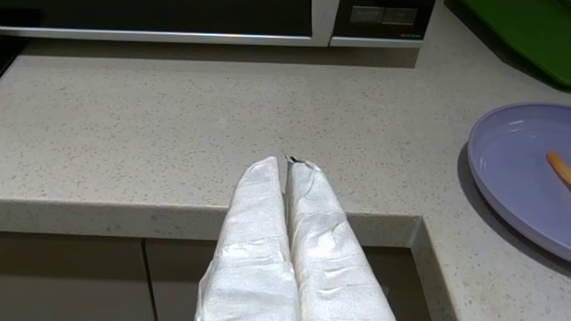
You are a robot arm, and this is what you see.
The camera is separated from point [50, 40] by 51 centimeters.
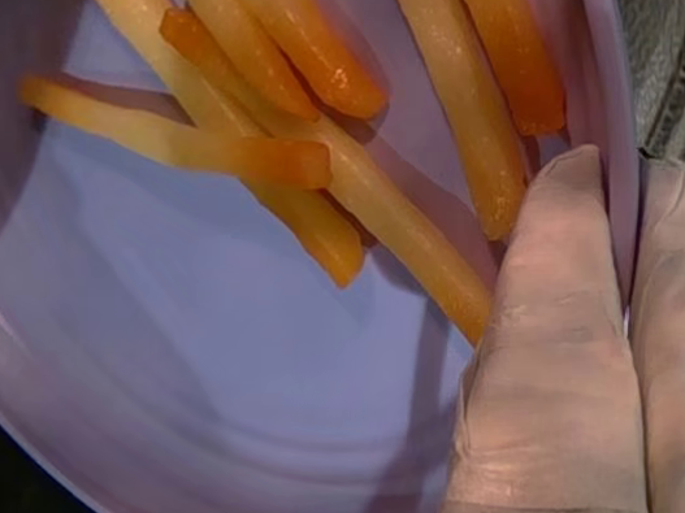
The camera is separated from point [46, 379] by 22 centimeters.
